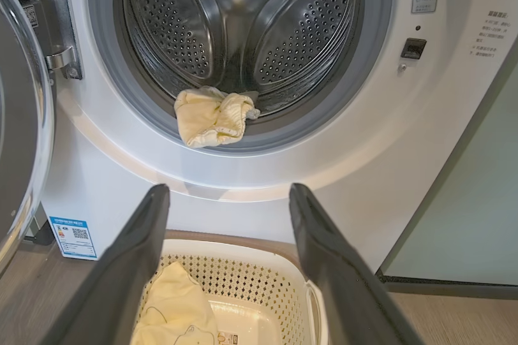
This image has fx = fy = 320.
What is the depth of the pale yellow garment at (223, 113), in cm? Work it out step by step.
Real size ~ 11.0 cm
Opposite edges: (177, 121), (255, 108)
Size in pixels = sqrt((255 - 177)**2 + (121 - 108)**2) = 79 px
Depth = focal length * real size / size in pixels = 320 * 11.0 / 79 = 44.6 cm
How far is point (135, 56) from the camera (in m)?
0.409
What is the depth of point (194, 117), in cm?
43.9
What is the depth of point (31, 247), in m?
0.677
